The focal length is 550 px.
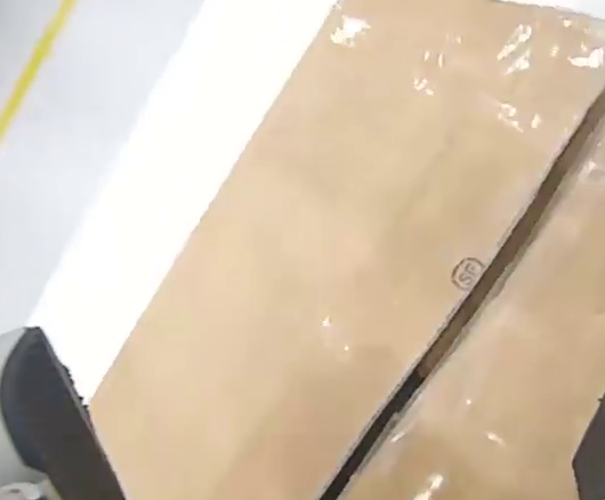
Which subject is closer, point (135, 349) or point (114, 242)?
point (135, 349)

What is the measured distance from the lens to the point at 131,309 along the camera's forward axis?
19.86 inches

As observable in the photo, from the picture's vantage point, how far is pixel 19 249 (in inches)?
73.37

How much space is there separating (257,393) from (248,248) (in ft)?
0.19

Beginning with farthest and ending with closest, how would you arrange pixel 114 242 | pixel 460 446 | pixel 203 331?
pixel 114 242, pixel 203 331, pixel 460 446

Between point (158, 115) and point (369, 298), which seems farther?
point (158, 115)

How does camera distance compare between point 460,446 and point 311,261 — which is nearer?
point 460,446

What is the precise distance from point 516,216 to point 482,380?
1.86 inches

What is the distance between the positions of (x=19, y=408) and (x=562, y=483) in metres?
0.12

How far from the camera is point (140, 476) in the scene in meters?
0.21

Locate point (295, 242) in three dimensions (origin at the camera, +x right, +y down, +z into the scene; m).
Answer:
(-0.003, -0.002, 0.201)

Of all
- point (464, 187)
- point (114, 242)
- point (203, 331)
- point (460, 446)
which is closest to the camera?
point (460, 446)

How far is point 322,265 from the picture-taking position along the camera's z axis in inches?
7.49

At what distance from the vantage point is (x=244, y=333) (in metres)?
0.20

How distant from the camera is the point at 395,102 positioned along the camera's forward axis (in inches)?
7.73

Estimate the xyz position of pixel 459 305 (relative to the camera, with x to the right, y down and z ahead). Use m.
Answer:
(0.045, 0.016, 0.156)

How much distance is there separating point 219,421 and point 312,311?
0.05 metres

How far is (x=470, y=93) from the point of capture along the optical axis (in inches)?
7.03

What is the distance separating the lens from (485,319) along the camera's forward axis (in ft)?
0.49

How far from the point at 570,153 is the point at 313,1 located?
389 millimetres

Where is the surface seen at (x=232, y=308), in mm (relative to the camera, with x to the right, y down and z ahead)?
(-26, 22, 208)

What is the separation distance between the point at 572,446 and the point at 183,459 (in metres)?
0.14

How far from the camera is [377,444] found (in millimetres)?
157
